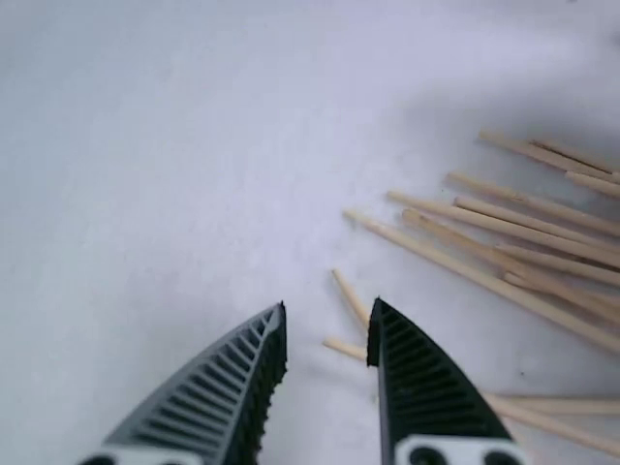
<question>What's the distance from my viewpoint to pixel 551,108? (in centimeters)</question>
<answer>20.4 cm</answer>
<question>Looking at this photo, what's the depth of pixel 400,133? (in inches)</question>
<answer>8.5 in</answer>
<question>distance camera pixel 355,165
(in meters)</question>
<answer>0.213 m</answer>
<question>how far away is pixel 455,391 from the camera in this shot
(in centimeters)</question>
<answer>9.5 cm</answer>
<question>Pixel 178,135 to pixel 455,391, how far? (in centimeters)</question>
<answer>20.1 cm</answer>
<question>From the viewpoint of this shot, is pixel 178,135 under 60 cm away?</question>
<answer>Yes</answer>
